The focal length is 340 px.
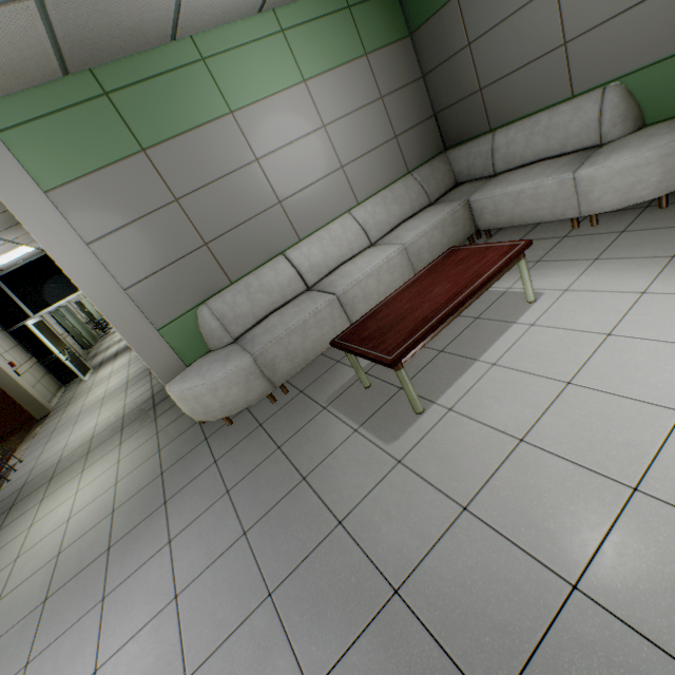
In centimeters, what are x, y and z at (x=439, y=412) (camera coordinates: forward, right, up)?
(230, 69, -51)

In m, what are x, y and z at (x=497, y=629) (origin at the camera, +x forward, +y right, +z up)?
(1.27, 0.60, -1.09)

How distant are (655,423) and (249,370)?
9.34 feet

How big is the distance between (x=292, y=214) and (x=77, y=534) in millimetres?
3920

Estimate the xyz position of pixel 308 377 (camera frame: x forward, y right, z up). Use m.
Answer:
(3.58, -0.31, -0.42)

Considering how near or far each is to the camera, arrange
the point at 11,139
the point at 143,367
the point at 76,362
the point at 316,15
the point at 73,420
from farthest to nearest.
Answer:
the point at 76,362 → the point at 143,367 → the point at 73,420 → the point at 316,15 → the point at 11,139

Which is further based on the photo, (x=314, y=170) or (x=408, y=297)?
(x=314, y=170)

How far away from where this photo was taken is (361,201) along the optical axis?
454 cm

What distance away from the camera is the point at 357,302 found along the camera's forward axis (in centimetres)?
368

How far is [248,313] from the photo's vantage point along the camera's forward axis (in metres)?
3.74

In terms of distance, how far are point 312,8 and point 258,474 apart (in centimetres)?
496

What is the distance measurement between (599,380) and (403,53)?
15.8 feet

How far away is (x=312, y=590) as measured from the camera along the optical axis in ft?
5.59

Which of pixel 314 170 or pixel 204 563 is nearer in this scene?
pixel 204 563

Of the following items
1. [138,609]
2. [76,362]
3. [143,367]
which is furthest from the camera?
[76,362]

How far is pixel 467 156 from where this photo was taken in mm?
4672

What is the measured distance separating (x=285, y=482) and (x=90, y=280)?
2630 mm

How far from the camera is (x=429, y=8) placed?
416 cm

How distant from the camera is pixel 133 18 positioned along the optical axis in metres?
2.66

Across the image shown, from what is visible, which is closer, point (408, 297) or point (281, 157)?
point (408, 297)

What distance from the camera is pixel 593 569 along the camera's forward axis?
1.28m

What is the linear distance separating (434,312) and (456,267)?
0.70m

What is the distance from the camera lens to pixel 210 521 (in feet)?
8.05
